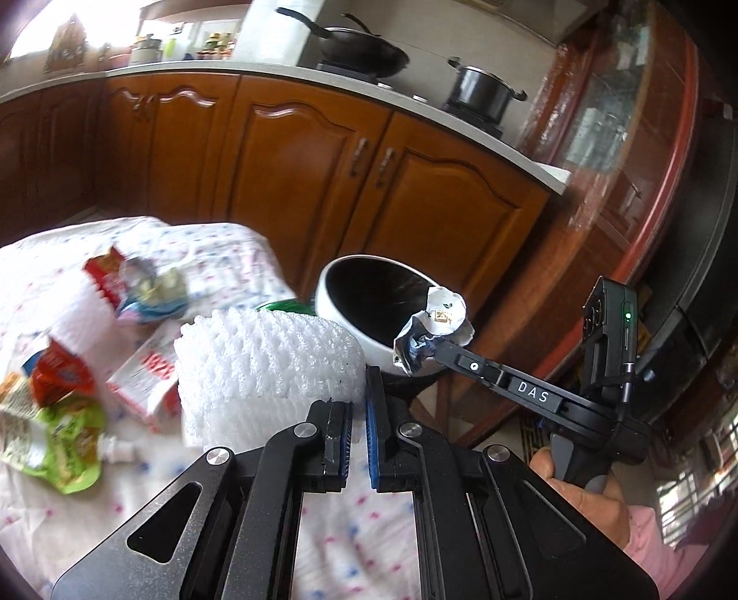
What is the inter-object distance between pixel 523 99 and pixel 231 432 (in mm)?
1071

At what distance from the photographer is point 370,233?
741 millimetres

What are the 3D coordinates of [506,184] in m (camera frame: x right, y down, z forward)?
(0.366, -0.289, 0.578)

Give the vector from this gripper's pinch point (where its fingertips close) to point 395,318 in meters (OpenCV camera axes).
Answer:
(0.065, -0.011, 0.325)

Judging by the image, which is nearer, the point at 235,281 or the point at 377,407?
the point at 377,407

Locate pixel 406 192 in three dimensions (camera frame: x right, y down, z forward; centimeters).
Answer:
(12.5, -27.5, 65.9)

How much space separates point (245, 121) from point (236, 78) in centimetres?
14.5

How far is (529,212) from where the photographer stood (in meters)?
0.594

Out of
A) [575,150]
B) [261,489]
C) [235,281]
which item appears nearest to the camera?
[261,489]

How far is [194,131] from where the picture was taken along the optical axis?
670 mm

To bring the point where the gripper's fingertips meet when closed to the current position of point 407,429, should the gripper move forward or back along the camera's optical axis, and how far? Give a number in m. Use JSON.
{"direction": "back", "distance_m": 0.054}

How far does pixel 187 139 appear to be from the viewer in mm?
688

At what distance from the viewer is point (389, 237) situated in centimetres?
73.4

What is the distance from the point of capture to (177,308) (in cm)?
20.8

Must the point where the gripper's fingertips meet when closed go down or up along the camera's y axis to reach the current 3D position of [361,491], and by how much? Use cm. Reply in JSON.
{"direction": "down", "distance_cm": 10.4}

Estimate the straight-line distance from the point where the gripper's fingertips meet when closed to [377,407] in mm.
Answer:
41

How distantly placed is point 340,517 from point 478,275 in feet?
2.304

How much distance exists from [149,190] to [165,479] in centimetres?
110.9

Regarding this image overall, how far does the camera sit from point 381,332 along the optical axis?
18.40 inches

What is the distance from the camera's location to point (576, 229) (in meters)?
0.512

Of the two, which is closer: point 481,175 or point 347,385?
point 347,385

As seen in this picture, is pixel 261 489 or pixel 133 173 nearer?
pixel 261 489

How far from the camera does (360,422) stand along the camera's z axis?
0.394 ft

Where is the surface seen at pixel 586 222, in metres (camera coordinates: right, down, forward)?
(0.530, -0.186, 0.476)

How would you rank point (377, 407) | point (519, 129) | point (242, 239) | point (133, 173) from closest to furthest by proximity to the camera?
1. point (377, 407)
2. point (242, 239)
3. point (133, 173)
4. point (519, 129)

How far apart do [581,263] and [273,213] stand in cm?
81.7

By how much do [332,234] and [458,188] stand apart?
35.8 cm
